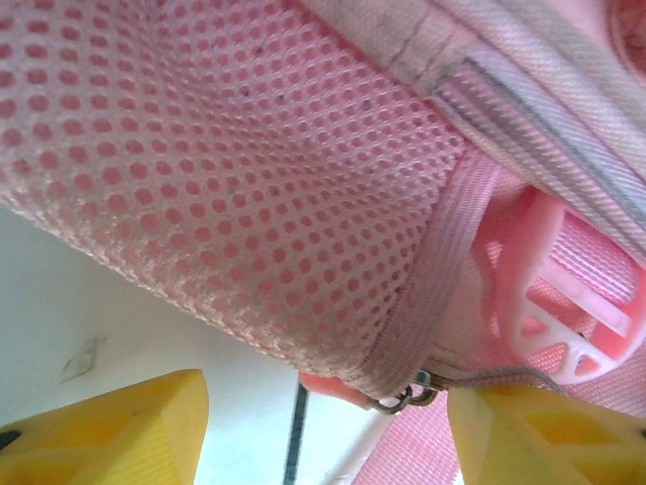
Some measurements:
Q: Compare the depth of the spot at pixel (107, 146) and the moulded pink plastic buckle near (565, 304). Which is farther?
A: The moulded pink plastic buckle near (565, 304).
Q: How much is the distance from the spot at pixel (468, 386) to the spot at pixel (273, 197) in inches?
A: 2.2 inches.
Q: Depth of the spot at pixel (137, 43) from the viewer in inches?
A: 2.9 inches.
